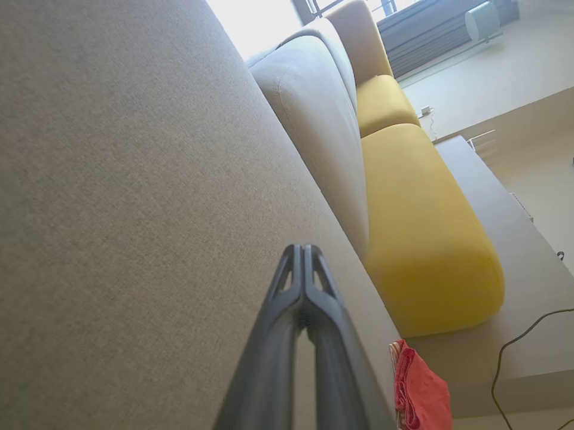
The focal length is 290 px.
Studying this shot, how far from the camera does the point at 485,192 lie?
51.36 inches

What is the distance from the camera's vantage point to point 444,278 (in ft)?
2.616

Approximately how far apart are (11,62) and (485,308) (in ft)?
3.379

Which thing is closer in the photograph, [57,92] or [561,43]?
[57,92]

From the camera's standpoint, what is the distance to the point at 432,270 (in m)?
0.803

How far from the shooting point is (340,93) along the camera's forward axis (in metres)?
1.241

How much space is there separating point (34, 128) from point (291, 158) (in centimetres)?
31.5

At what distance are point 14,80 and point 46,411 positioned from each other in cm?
15.3

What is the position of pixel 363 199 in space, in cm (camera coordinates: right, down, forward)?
(25.2, -5.1, 96.0)

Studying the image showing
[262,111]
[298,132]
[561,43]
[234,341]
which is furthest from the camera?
[561,43]

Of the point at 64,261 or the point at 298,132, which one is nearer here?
the point at 64,261

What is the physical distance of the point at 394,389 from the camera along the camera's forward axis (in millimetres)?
476

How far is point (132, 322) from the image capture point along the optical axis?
158 mm

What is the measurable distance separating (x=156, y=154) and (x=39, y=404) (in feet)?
0.476

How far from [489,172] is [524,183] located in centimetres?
31.9

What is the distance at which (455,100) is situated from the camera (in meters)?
2.092

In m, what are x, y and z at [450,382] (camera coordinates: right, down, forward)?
(0.462, 0.475, 0.808)

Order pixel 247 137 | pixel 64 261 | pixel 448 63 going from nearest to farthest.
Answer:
pixel 64 261
pixel 247 137
pixel 448 63

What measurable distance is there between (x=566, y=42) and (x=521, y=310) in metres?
2.387

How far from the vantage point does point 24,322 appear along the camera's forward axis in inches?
4.83

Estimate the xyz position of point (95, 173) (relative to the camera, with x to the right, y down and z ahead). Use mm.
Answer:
(-105, -23, 162)

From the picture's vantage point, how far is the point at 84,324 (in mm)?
140

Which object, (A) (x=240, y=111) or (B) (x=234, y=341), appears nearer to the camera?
(B) (x=234, y=341)
